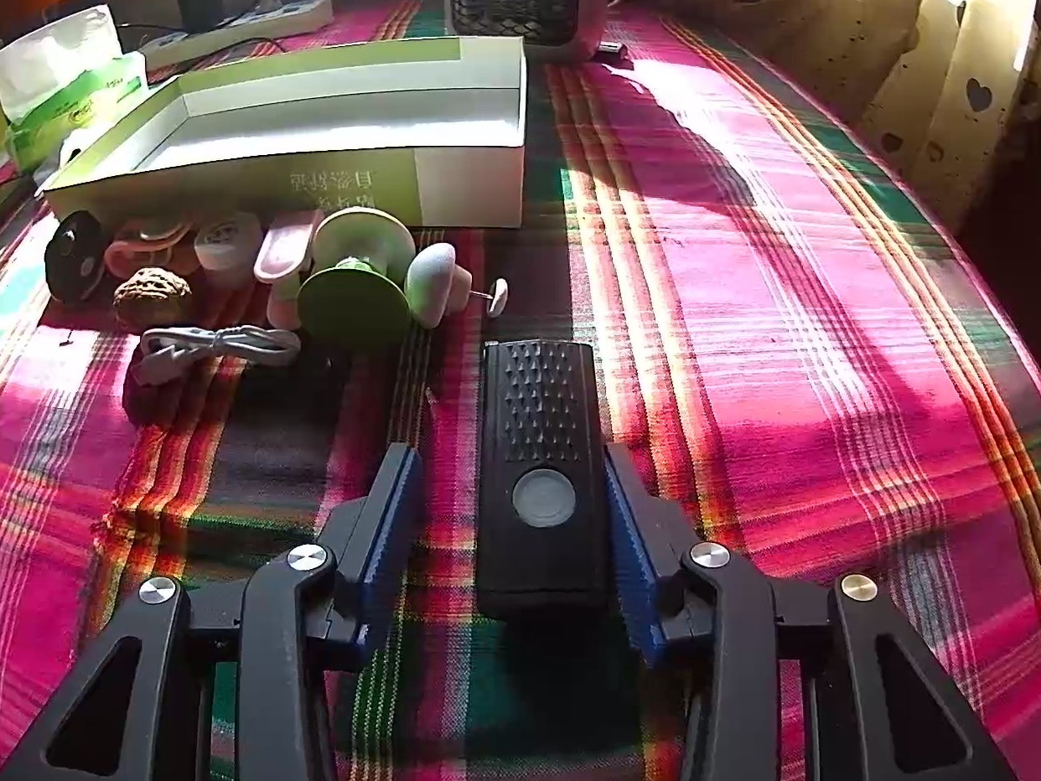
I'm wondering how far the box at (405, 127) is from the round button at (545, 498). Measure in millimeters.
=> 216 mm
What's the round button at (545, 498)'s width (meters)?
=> 0.013 m
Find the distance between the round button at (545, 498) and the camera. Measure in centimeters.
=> 10.1 cm
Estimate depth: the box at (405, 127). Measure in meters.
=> 0.254 m
